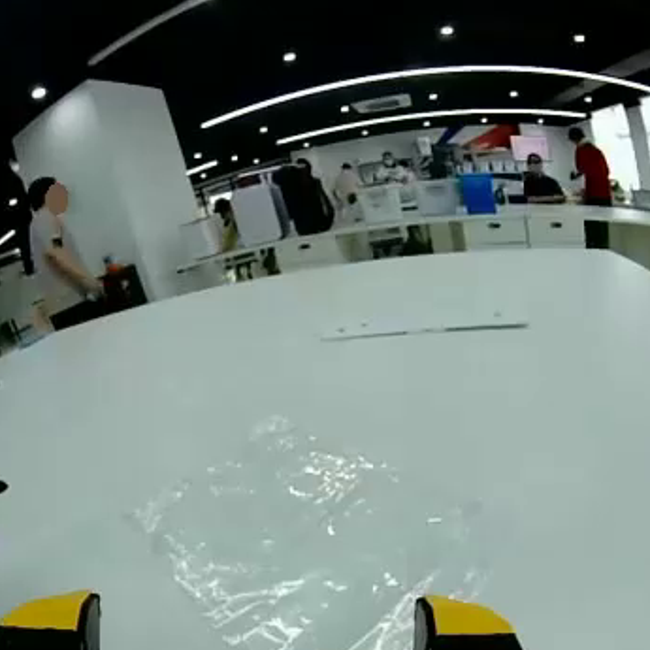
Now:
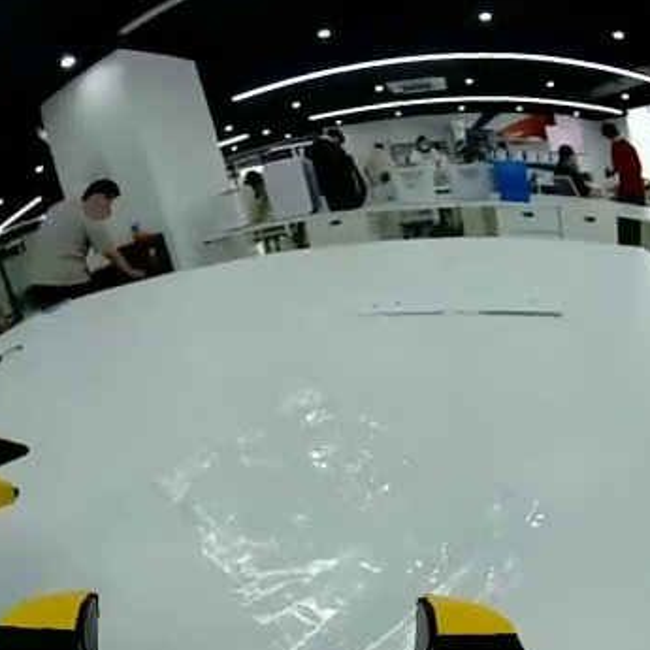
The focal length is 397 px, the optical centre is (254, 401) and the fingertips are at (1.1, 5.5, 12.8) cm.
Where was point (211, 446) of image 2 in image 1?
[183, 477]
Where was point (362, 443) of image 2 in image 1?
[329, 466]
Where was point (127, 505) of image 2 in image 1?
[101, 536]
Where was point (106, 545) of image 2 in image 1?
[83, 576]
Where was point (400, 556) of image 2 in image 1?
[364, 574]
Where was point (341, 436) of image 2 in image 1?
[309, 460]
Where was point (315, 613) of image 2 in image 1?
[282, 632]
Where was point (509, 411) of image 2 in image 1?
[476, 426]
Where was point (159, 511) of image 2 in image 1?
[132, 541]
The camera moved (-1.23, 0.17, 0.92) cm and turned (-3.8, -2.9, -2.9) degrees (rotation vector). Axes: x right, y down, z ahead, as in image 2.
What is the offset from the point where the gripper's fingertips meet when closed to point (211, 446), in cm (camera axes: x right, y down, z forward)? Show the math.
Same point in image 1: (183, 477)
Lens distortion: too large to triangulate
Estimated depth ≈ 34.4 cm
Right of the camera = (x − centre x) × depth ÷ focal length = (211 − 254) × 34.4 ÷ 397 = -3.7 cm
Down from the camera = (y − centre y) × depth ÷ focal length = (446 − 401) × 34.4 ÷ 397 = 3.9 cm
From the fingertips = (right, down, depth) − fingertips = (-3.7, 3.9, 34.4) − (1.1, 5.5, 12.8) = (-4.8, -1.6, 21.6) cm
Between the fingers? no
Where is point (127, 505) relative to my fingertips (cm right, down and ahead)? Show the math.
Same point in image 1: (101, 536)
Lens distortion: too large to triangulate
Estimated depth ≈ 29.8 cm
Right of the camera ≈ -10.2 cm
Down from the camera ≈ 8.3 cm
From the fingertips = (right, down, depth) − fingertips = (-10.2, 8.3, 29.8) − (1.1, 5.5, 12.8) = (-11.3, 2.8, 17.0) cm
Between the fingers? no
